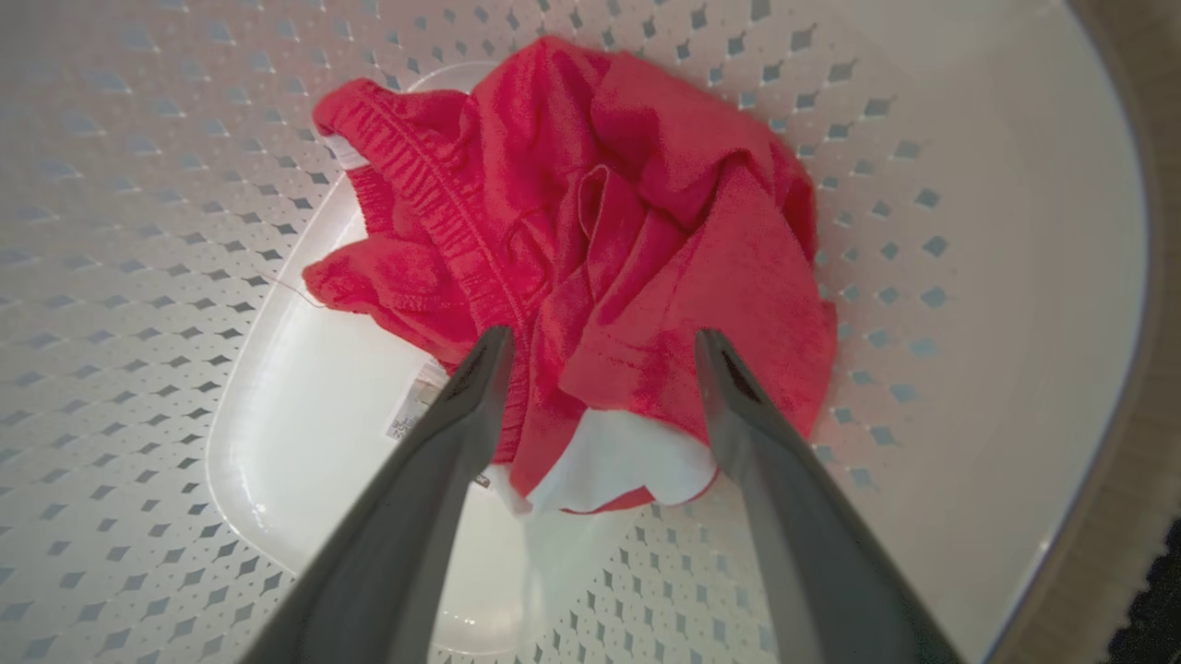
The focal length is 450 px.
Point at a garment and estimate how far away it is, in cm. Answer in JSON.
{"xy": [627, 212], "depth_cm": 14.8}
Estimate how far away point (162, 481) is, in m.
0.164
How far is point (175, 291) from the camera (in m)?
0.146
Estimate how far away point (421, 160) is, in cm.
15.0
